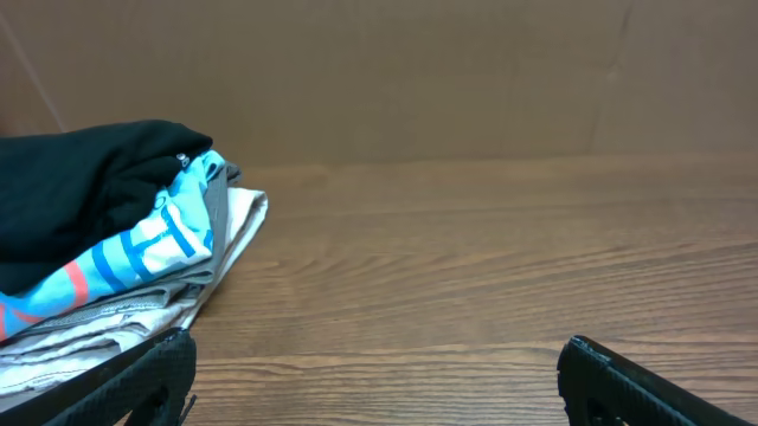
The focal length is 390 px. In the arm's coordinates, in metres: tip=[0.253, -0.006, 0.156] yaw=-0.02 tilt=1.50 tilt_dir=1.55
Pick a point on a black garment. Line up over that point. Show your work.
Black garment: at (85, 176)
Where the gripper would land: below the image
Error right in the image ≈ -0.222 m
Error up in the image ≈ 0.197 m
Image right, in the arm's axes = (cos(yaw), sin(yaw)) = (cos(-0.02), sin(-0.02)) = (1.000, -0.020)
Image up, in the arm's axes = (-sin(yaw), cos(yaw)) = (0.020, 1.000)
Move = error right · image right + error up · image up = -0.222 · (1.000, -0.020) + 0.197 · (0.020, 1.000) = (-0.218, 0.201) m
New position = tip + move = (0.253, -0.006) + (-0.218, 0.201) = (0.035, 0.195) m
Length of the move = √((-0.218)² + 0.201²) = 0.297 m
Lined up to begin with (within 0.02 m)? 0.297 ≥ 0.02, so no
